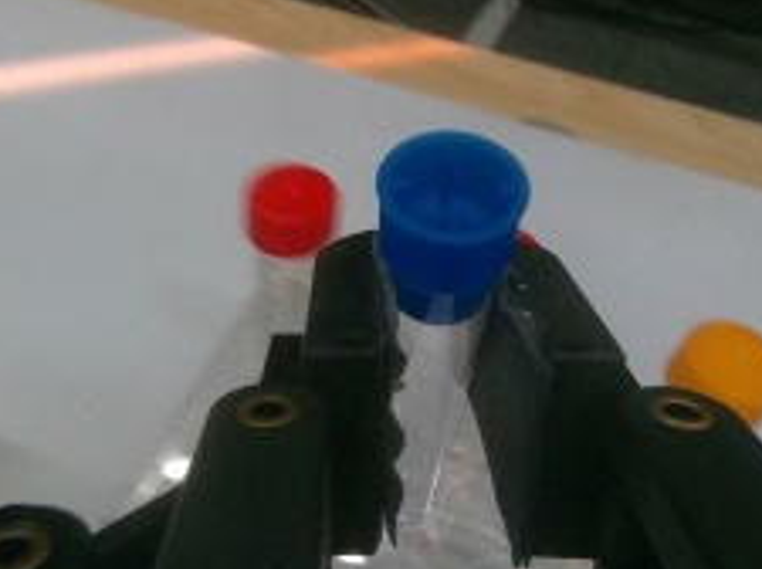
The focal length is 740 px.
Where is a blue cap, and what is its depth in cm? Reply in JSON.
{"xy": [452, 181], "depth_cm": 6.9}
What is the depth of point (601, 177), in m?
0.37
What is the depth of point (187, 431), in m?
0.18
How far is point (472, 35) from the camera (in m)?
1.63
